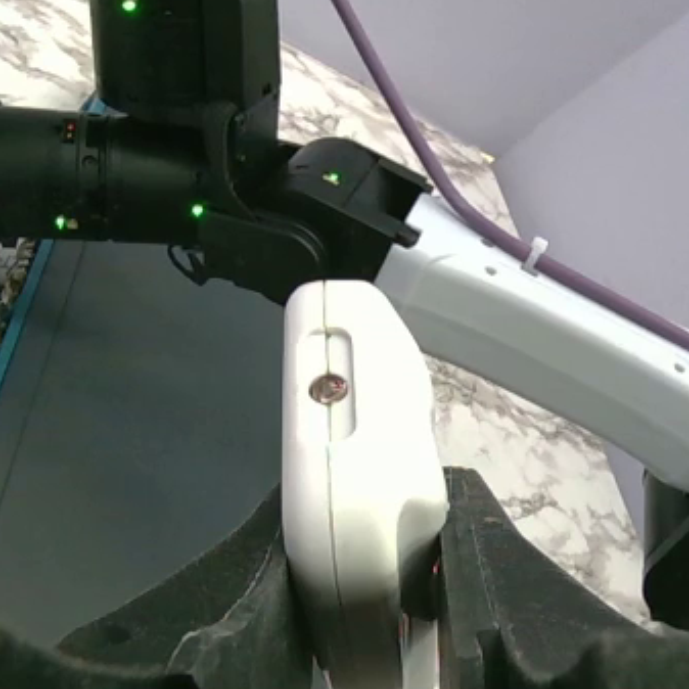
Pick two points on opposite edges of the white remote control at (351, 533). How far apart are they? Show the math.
Physical span ~ 2.1 cm
Opposite edges: (283, 533), (440, 533)
Span in the image = 440 - 283 = 157 px
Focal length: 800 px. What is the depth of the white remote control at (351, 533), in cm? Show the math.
Depth = focal length * physical span / span in the image = 800 * 2.1 / 157 = 10.7 cm
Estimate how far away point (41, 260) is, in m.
0.42
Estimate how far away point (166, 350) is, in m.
0.46
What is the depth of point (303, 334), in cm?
11.2
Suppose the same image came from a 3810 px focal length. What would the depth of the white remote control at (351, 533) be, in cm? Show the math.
Depth = focal length * physical span / span in the image = 3810 * 2.1 / 157 = 51.0 cm
